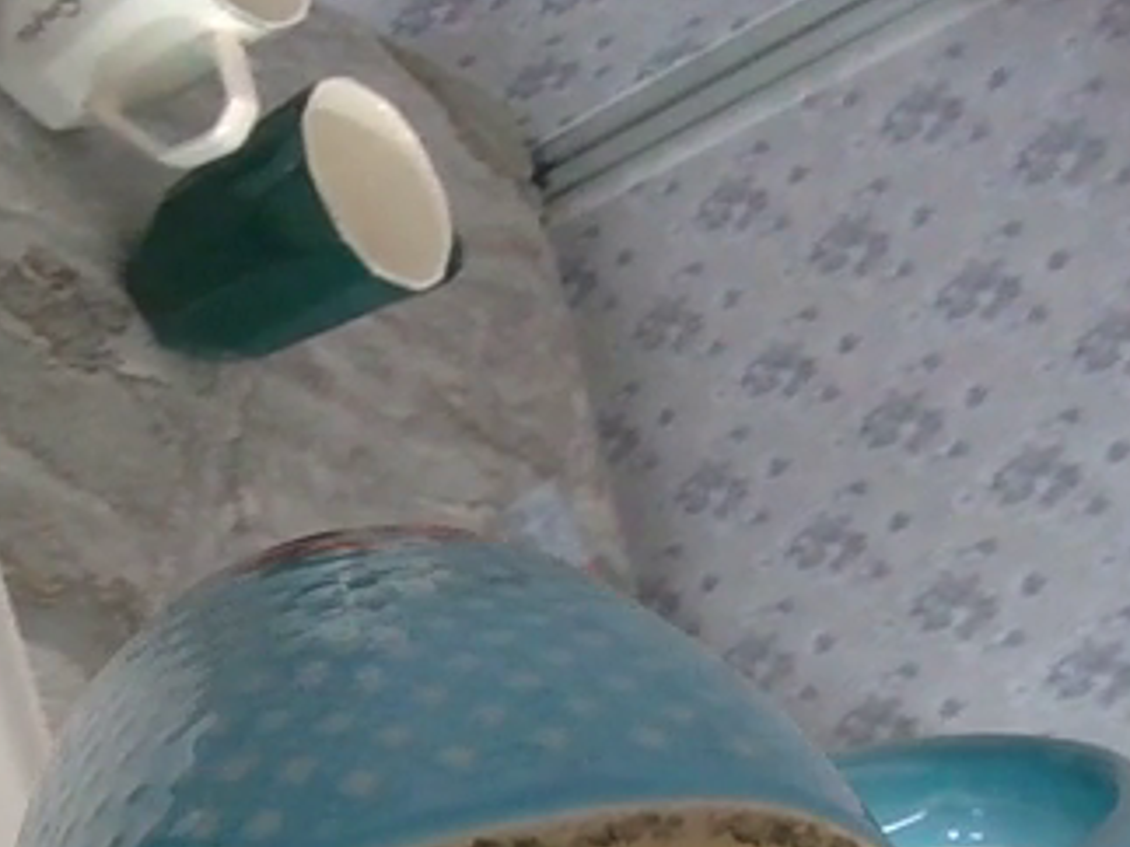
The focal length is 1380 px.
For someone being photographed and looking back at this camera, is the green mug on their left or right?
right
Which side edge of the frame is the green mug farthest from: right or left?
right
